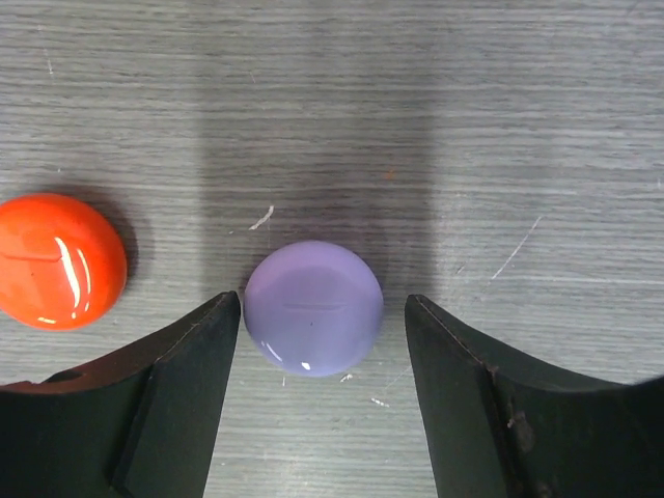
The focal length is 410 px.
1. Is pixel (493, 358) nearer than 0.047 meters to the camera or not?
no
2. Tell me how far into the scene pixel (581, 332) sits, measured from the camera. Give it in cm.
It's 15.7 centimeters away.
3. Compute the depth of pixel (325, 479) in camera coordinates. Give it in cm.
It's roughly 18.2 centimeters from the lens.
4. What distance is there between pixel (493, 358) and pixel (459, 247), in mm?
69 millimeters
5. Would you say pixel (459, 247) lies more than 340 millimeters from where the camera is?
no
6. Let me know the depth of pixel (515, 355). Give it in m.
Around 0.087 meters.
